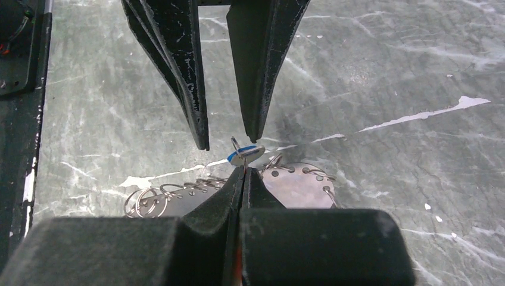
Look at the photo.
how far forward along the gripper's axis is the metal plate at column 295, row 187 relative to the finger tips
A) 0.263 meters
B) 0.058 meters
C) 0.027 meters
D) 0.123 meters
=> C
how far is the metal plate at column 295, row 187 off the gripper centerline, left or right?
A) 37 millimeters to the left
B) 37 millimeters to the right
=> B
